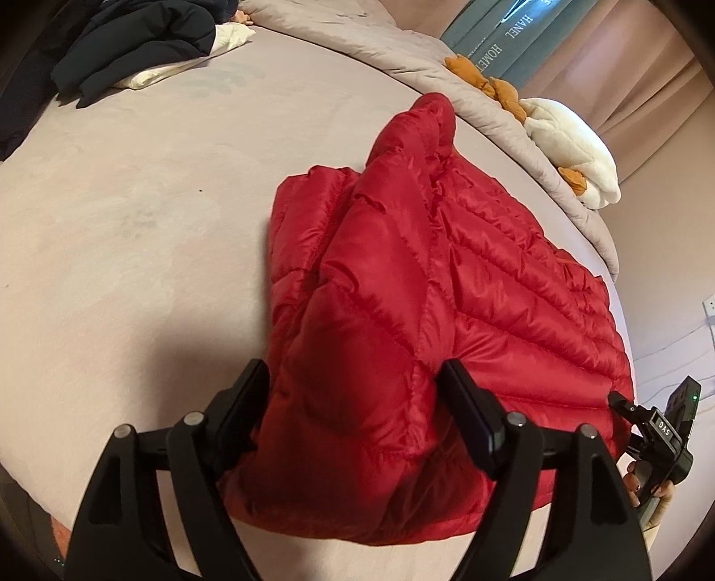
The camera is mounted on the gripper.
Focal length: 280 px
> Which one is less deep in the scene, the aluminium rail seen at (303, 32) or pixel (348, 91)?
not found
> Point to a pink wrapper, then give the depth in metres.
not in this picture
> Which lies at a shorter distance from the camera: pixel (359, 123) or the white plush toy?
pixel (359, 123)
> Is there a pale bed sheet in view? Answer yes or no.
yes
